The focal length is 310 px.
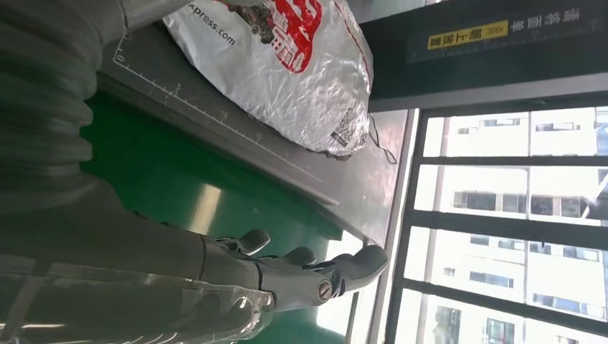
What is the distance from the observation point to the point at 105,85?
183 mm

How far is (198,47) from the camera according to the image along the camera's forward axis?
21.0cm
